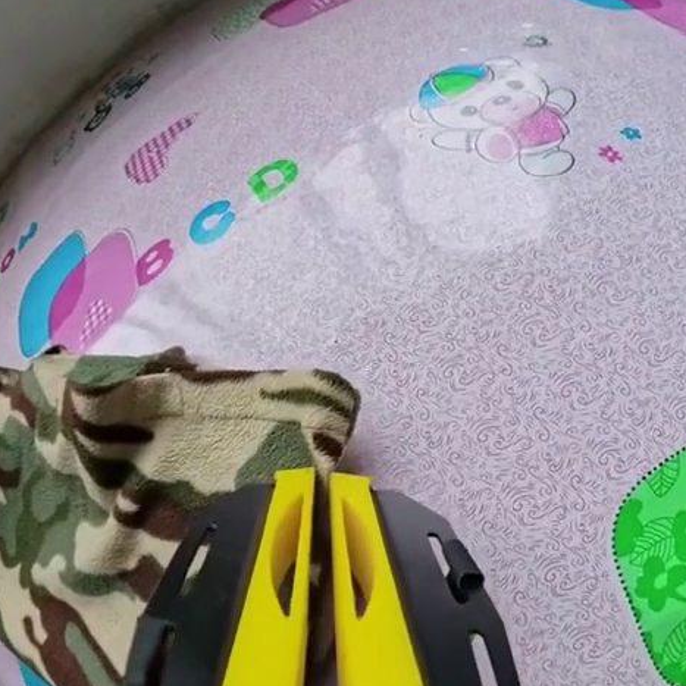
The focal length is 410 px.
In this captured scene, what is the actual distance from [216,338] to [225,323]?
0.50 inches

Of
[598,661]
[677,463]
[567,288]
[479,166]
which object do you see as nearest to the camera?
[598,661]

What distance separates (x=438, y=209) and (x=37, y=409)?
1.161 ft

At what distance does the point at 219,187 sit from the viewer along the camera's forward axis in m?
0.37

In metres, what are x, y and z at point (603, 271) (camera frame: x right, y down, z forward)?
(0.158, -0.054, 0.231)

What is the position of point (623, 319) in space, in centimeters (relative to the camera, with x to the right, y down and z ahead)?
(16.4, -2.4, 21.6)

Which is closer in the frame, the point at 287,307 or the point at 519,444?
the point at 519,444

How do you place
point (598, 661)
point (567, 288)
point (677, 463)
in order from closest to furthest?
point (598, 661) < point (677, 463) < point (567, 288)

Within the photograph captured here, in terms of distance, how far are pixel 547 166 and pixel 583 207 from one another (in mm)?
43

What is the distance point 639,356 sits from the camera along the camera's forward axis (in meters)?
0.20

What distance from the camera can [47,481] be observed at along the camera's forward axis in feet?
0.92

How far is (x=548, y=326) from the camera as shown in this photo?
230 millimetres

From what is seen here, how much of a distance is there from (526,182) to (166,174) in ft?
1.15

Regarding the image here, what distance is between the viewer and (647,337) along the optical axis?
20.8 cm

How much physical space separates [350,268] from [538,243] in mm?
125

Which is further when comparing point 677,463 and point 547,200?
point 547,200

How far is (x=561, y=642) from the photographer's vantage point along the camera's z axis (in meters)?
0.16

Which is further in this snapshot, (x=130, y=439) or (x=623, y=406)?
(x=130, y=439)

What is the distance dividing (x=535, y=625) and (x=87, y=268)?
51.6cm

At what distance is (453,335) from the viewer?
246mm

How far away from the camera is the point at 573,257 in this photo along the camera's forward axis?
240 millimetres

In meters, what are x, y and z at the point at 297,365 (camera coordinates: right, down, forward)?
(-0.030, 0.014, 0.273)

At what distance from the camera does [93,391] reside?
238 mm
